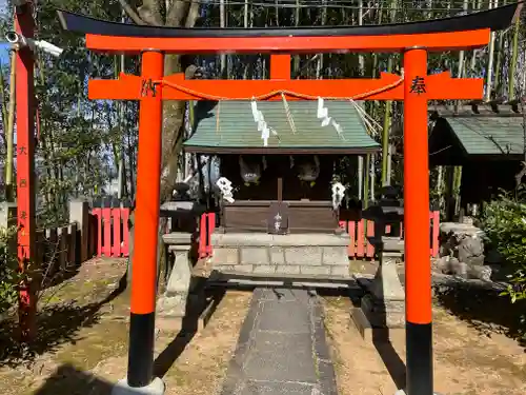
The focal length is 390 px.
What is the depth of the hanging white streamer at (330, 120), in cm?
371.8
